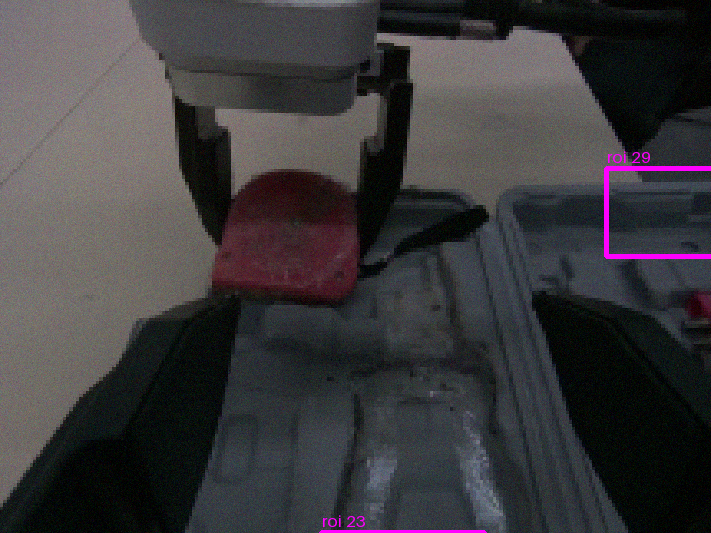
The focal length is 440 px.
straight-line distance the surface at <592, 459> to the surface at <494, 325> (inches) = 3.3
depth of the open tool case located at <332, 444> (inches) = 5.6
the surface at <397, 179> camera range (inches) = 6.4
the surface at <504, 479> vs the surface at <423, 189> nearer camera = surface at <504, 479>
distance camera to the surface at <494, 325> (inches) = 6.2
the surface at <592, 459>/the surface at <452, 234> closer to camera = surface at <592, 459>
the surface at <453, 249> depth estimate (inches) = 7.2
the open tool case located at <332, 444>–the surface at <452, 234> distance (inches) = 3.9
